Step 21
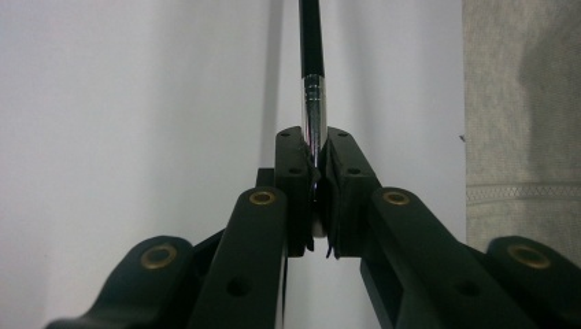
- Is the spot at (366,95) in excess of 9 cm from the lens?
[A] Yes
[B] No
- [A] Yes
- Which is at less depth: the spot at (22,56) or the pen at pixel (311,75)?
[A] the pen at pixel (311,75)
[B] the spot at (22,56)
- [A] the pen at pixel (311,75)
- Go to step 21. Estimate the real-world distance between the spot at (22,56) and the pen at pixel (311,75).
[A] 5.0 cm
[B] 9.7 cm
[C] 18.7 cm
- [C] 18.7 cm
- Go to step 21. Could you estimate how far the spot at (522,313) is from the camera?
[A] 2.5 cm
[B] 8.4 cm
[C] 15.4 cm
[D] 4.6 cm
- [D] 4.6 cm
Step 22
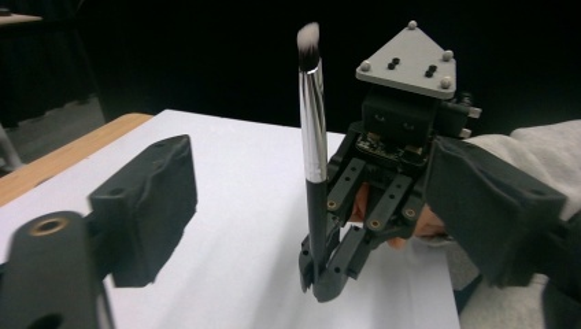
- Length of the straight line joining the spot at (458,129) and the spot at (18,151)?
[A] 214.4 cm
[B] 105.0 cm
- [A] 214.4 cm
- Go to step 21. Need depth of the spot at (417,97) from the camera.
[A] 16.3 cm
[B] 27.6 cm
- [A] 16.3 cm
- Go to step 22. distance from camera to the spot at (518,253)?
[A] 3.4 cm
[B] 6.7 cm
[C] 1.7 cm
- [B] 6.7 cm
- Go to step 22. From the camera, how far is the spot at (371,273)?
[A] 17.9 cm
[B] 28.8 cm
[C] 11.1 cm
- [B] 28.8 cm
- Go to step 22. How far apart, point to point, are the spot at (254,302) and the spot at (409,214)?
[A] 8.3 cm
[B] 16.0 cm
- [B] 16.0 cm
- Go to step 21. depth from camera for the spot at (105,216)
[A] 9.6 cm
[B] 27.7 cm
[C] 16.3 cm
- [C] 16.3 cm
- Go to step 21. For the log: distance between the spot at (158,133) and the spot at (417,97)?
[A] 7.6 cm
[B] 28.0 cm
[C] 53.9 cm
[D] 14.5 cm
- [D] 14.5 cm
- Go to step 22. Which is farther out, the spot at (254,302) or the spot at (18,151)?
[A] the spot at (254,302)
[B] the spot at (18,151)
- [B] the spot at (18,151)
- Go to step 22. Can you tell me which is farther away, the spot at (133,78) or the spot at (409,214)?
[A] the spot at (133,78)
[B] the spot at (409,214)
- [A] the spot at (133,78)
